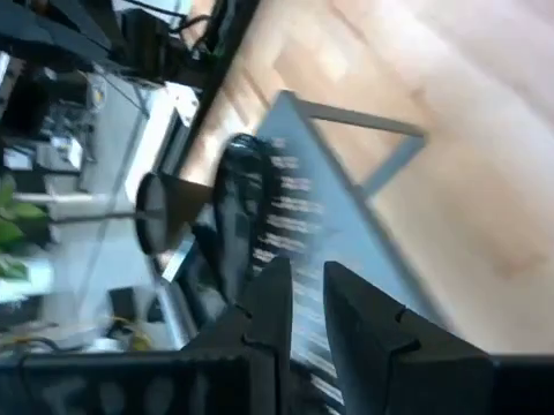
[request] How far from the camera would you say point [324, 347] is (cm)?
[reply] Roughly 18.4 centimeters
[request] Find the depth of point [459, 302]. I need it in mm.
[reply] Roughly 292 millimeters
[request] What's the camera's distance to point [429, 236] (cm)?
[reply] Roughly 31.2 centimeters
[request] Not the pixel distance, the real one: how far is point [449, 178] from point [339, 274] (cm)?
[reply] Roughly 24.2 centimeters
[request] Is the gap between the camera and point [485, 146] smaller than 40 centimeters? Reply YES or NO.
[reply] YES
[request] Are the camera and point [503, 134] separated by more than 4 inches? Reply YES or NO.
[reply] YES
